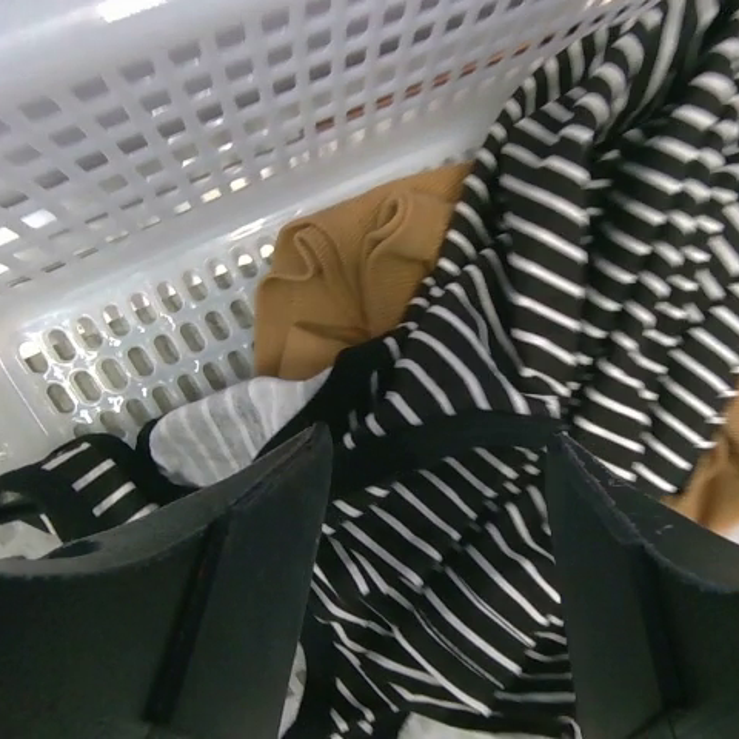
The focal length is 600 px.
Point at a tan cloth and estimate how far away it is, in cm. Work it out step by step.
Pixel: (351, 262)
Endpoints: (256, 327), (453, 206)
Size in the image = sqrt((453 - 256)^2 + (327 - 206)^2) = 231 px
Physical size ≈ 8.0 cm
Distance = focal length * physical size / size in the image = 600 * 8.0 / 231 = 20.8 cm
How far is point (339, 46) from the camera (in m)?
0.147
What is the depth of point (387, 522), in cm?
18.7
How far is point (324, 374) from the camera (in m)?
0.186
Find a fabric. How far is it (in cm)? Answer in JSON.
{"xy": [91, 485], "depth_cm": 17.8}
